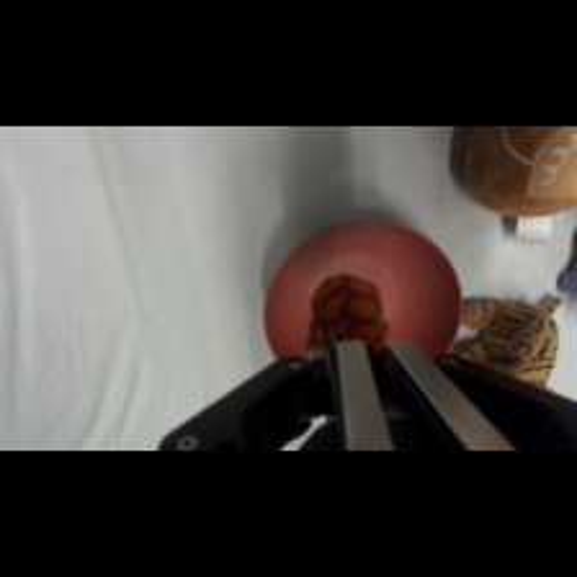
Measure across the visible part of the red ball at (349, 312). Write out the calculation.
Real size ≈ 3.2 cm
Opposite edges: (314, 311), (383, 313)
Size in the image = √((383 − 314)² + (313 − 311)²) = 69 px
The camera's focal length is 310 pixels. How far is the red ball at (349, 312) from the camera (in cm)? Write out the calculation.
Distance from the camera = focal length × real size / size in the image = 310 × 3.2 / 69 = 14.4 cm
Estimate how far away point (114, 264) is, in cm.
32.8
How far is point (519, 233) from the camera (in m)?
0.292
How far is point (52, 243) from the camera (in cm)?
32.3
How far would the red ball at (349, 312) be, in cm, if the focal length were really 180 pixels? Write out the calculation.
Distance from the camera = focal length × real size / size in the image = 180 × 3.2 / 69 = 8.3 cm
